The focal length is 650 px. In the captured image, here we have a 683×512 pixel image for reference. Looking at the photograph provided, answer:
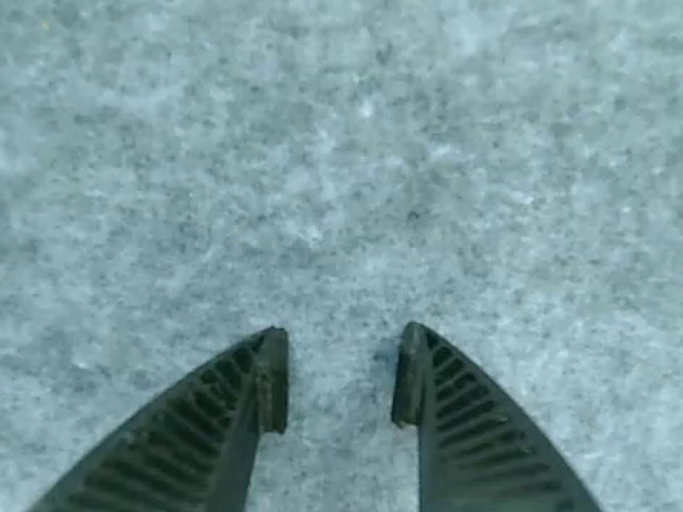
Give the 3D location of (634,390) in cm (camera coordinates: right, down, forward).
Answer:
(5.9, 2.7, 13.2)

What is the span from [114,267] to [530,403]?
8.4cm

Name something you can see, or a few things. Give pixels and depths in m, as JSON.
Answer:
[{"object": "grey carpet", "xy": [313, 98], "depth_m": 0.115}]

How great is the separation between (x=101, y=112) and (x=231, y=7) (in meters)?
0.03

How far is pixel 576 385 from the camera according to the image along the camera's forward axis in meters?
0.13

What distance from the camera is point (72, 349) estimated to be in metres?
0.12

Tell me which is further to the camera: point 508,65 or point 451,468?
point 508,65

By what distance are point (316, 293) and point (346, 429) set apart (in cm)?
2.7

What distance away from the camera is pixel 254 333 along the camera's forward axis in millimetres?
120

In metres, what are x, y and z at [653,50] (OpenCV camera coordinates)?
(0.057, -0.038, 0.119)

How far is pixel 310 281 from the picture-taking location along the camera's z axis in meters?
0.12

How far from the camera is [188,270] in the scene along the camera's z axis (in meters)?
0.12

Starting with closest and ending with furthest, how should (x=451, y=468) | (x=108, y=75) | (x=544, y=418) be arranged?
(x=451, y=468)
(x=108, y=75)
(x=544, y=418)

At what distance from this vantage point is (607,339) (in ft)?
0.42

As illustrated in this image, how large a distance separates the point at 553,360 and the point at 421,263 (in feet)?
0.11

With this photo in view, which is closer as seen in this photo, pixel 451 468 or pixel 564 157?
pixel 451 468

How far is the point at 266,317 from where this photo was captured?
121 mm

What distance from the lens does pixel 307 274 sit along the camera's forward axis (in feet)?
0.39
